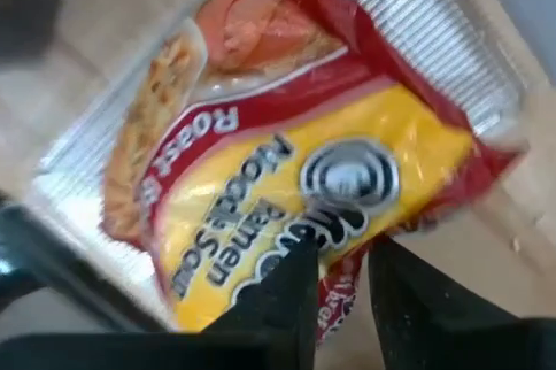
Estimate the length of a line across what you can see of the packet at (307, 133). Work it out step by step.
Physical size ≈ 9.7 cm
Endpoints: (161, 287), (390, 47)
Apparent size = √((390 - 161)² + (287 - 47)²) = 332 px
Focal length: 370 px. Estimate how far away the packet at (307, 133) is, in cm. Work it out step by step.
Depth = focal length · physical size / apparent size = 370 · 9.7 / 332 = 10.8 cm
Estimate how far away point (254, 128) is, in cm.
10.3
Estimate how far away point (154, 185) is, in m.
0.114
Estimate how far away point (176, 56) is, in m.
0.120
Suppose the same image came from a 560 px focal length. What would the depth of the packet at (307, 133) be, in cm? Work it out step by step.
Depth = focal length · physical size / apparent size = 560 · 9.7 / 332 = 16.4 cm
